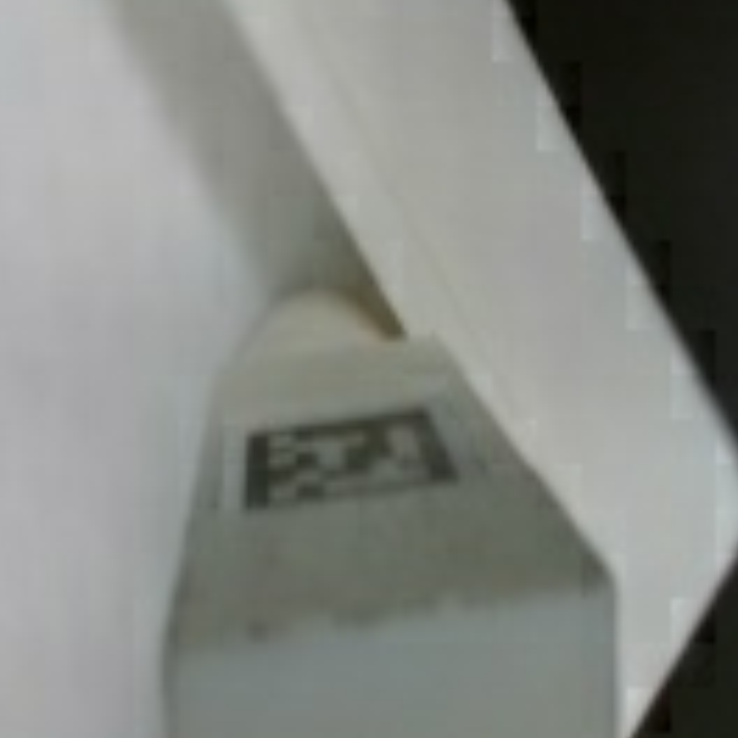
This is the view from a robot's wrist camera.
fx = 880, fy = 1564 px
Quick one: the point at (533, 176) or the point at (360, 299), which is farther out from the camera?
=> point at (360, 299)
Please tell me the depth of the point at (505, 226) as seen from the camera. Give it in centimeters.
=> 12.3
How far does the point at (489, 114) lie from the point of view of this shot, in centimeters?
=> 12.1
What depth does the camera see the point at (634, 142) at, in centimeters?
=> 15.3
